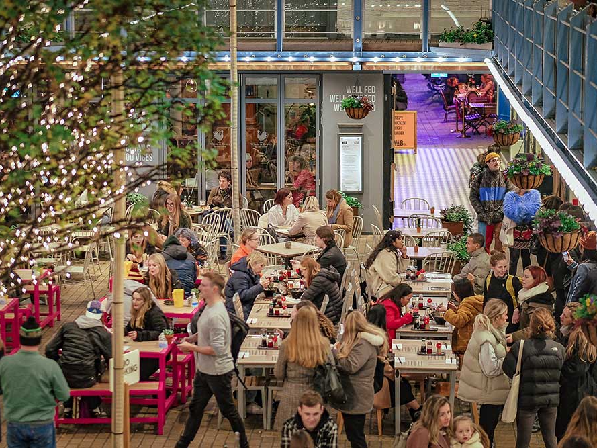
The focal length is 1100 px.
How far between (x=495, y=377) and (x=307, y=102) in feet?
37.4

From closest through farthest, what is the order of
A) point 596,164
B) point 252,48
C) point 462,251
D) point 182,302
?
1. point 596,164
2. point 182,302
3. point 462,251
4. point 252,48

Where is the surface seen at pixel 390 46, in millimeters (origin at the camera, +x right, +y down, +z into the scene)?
(1636, -3165, 19512)

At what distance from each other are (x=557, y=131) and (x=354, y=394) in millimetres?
3129

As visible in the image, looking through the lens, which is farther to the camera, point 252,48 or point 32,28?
point 252,48

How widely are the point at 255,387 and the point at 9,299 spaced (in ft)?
12.6

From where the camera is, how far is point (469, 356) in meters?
9.56

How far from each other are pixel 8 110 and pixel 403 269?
7833mm

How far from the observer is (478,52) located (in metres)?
17.8

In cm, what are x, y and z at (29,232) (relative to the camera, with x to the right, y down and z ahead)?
(-157, 5, 639)

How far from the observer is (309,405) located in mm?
8063

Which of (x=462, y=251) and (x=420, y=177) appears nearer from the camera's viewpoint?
(x=462, y=251)

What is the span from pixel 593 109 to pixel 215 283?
344 cm

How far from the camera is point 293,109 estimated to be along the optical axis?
2017 cm

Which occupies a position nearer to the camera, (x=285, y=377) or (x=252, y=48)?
(x=285, y=377)

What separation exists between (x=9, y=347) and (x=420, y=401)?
5128 mm

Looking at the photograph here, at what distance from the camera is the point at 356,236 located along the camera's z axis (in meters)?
17.7

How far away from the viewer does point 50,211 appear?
654cm

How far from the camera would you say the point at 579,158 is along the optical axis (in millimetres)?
9079

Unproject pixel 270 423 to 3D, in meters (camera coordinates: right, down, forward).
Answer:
(-0.27, 1.93, 10.59)

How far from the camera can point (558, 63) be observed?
10.1m

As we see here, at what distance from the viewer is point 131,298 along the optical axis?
11.2 metres

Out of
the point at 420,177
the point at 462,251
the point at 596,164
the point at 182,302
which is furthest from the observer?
the point at 420,177
